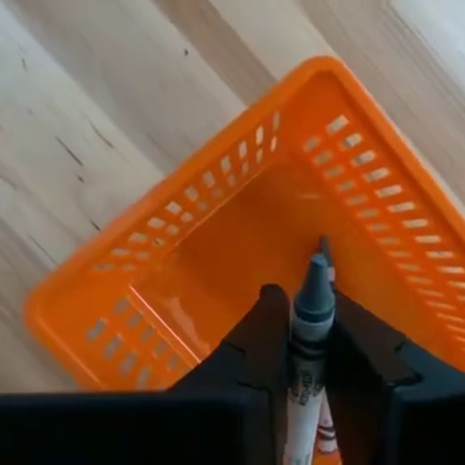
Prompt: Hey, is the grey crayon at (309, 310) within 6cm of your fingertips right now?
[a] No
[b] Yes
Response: [b]

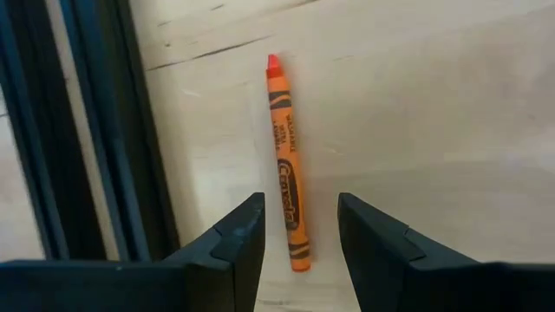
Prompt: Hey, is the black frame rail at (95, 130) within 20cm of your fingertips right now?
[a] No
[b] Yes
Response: [b]

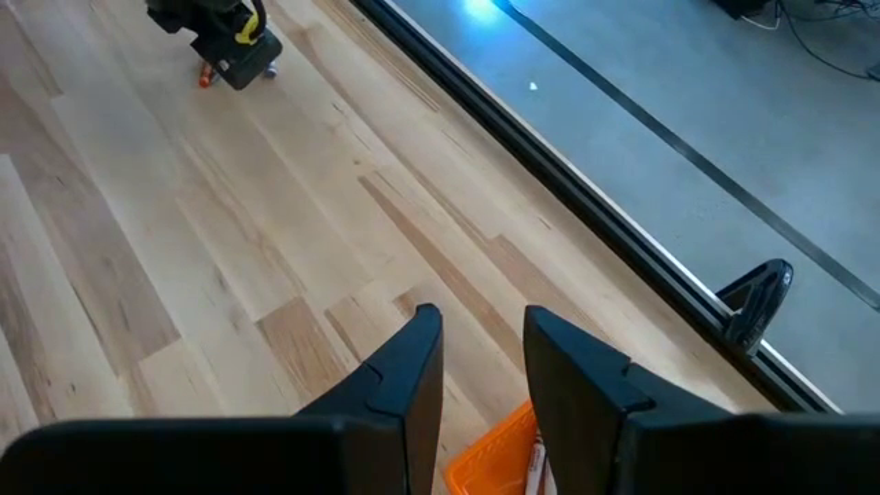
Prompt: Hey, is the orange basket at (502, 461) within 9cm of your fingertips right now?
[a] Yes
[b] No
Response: [b]

